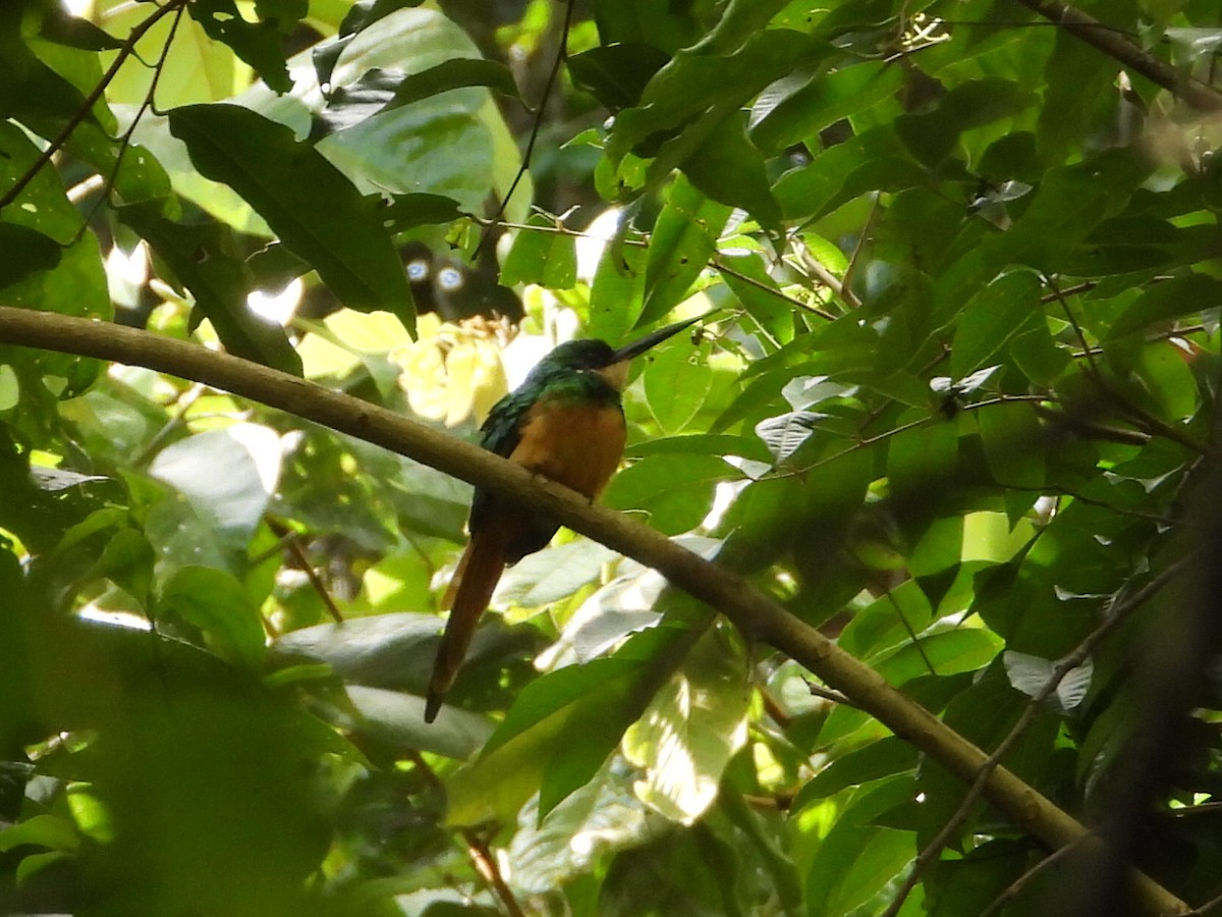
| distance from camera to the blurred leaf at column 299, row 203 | 0.832 meters |
